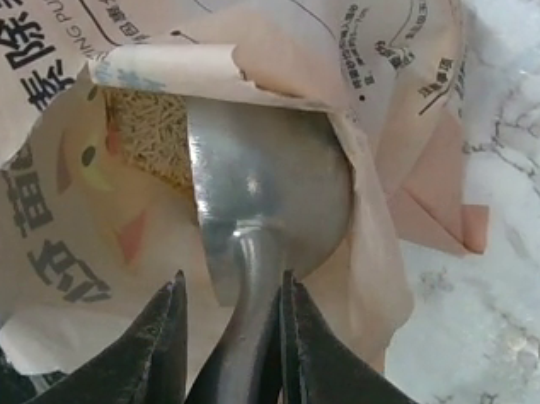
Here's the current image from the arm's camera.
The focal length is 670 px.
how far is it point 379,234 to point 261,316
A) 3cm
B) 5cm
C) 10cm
B

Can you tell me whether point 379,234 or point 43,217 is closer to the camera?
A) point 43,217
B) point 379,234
B

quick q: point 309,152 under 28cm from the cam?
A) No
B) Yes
B

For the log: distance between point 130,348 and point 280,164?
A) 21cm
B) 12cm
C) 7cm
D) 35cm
C

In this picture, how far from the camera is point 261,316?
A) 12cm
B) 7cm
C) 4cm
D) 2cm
A

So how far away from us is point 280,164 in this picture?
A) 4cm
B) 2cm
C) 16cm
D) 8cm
C

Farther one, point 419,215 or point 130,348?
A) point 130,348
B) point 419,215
B

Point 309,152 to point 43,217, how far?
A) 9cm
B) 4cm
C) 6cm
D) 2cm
A

